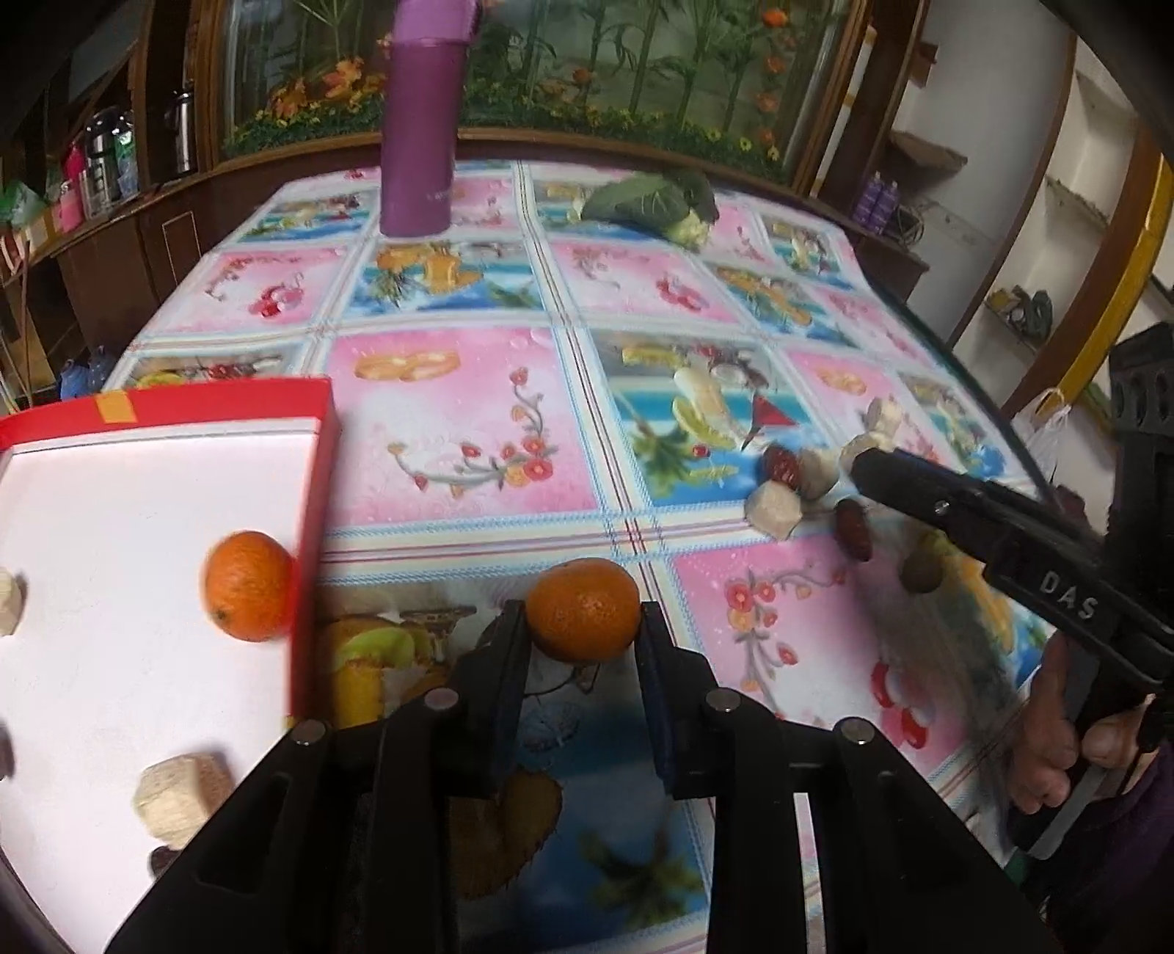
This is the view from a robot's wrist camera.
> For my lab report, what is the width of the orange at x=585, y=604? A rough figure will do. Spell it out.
three centimetres
